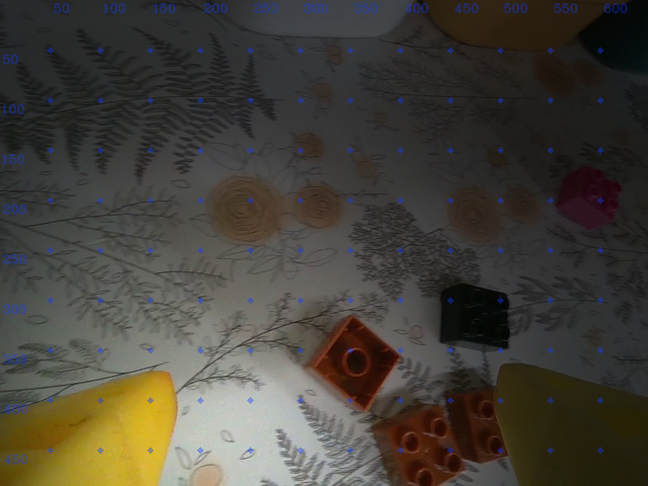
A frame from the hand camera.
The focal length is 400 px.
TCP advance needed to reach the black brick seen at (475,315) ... 10.4 centimeters
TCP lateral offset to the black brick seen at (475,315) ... right: 7.7 centimeters
